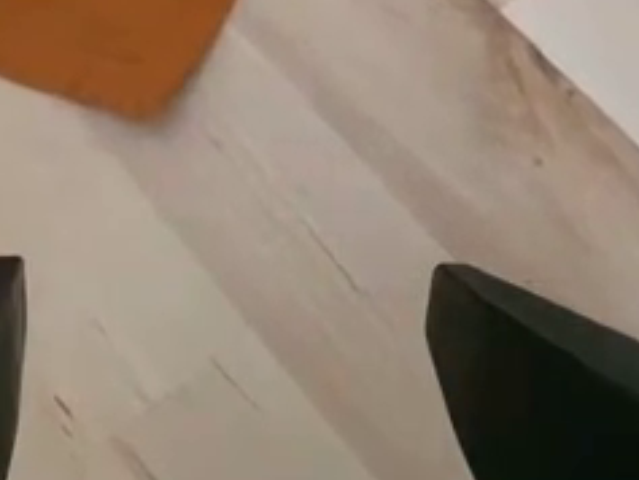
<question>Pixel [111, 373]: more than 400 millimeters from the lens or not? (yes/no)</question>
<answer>No</answer>
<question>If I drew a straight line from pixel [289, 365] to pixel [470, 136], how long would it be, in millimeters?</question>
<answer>68 millimeters</answer>
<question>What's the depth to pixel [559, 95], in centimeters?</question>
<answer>21.0 centimeters</answer>
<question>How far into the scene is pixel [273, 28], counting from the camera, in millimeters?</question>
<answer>217 millimeters</answer>
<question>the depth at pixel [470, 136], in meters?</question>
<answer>0.212 meters</answer>
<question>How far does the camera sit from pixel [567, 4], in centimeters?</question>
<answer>21.1 centimeters</answer>
